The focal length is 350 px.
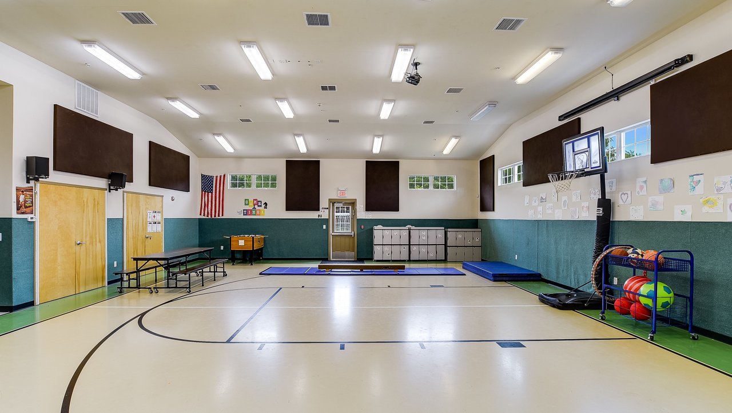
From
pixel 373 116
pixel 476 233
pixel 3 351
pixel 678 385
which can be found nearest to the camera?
pixel 678 385

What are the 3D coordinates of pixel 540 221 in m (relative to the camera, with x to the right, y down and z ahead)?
(4.26, 0.36, 8.45)

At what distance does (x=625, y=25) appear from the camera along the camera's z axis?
4.77 meters

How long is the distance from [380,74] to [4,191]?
261 inches

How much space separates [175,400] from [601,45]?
711 cm

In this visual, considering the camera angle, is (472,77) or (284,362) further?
(472,77)

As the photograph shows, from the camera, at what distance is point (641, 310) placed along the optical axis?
486cm

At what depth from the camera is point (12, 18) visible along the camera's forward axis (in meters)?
4.76

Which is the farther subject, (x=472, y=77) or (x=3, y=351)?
(x=472, y=77)

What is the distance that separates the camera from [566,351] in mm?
3992

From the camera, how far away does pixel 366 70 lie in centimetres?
638

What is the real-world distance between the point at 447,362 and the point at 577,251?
191 inches

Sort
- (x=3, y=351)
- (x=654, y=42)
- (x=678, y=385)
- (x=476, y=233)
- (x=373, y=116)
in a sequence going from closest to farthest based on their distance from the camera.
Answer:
(x=678, y=385) < (x=3, y=351) < (x=654, y=42) < (x=373, y=116) < (x=476, y=233)

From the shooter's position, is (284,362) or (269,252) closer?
(284,362)

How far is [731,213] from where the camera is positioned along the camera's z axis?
163 inches

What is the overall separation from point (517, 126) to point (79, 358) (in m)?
10.3

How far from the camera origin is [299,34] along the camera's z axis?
5137 millimetres

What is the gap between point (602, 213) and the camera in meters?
5.99

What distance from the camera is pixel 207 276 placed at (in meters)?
9.12

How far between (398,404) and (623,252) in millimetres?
4543

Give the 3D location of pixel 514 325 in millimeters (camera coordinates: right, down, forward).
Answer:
(2141, 1716, 4984)

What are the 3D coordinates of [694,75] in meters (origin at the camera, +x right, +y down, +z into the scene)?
(4.31, -1.71, 4.53)

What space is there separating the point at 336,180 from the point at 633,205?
9.00 m
